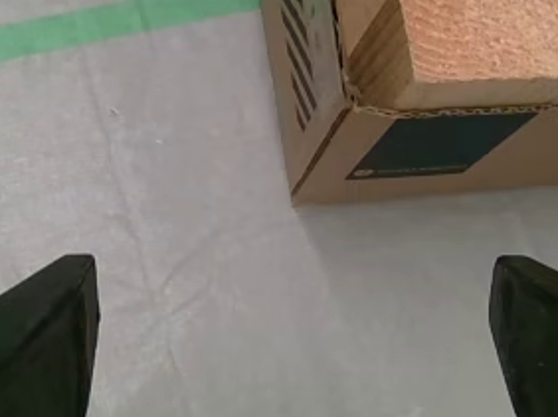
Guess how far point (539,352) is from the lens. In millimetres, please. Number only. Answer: 96
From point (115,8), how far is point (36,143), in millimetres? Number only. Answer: 79
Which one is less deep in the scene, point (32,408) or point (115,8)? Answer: point (32,408)
